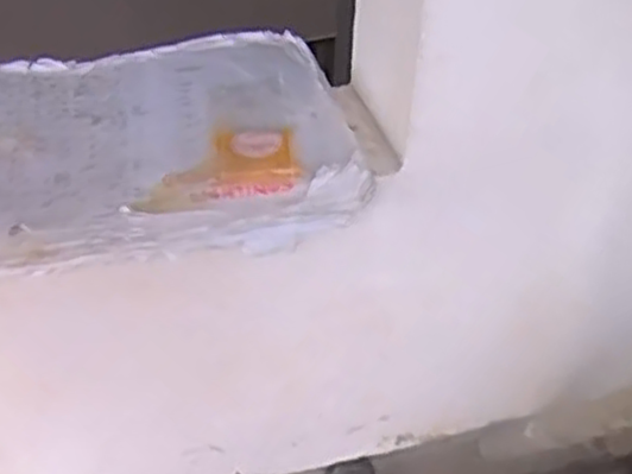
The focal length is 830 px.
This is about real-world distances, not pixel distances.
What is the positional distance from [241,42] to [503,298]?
0.48 m

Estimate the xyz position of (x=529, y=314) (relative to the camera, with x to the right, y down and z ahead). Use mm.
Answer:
(283, 104, 1160)

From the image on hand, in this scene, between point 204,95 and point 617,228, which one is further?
point 617,228

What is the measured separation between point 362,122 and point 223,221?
20.8 centimetres

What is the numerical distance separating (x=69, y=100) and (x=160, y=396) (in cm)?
39.9

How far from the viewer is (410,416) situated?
1228 mm

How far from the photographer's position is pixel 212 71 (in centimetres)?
98.5

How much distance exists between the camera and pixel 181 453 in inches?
45.26

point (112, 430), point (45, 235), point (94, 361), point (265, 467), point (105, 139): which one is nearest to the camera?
point (45, 235)

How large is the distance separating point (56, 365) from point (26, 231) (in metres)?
0.24

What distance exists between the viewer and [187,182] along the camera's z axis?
2.697 feet

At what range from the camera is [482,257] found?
1.07m

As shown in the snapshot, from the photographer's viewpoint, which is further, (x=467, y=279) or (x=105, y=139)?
(x=467, y=279)

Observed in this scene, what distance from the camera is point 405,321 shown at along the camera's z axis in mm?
1102

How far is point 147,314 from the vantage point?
929mm

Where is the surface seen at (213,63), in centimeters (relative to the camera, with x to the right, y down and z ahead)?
(-12.4, -20.9, 99.6)

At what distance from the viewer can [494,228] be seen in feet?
3.44

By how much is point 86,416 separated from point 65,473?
0.390ft

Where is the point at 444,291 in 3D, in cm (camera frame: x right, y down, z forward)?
(16.3, 7.0, 109.4)

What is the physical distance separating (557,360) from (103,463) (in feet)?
2.15

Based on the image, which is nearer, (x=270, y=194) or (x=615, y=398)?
(x=270, y=194)

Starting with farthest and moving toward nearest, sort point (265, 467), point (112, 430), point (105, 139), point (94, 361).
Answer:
point (265, 467) > point (112, 430) > point (94, 361) > point (105, 139)

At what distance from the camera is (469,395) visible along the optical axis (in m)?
1.24
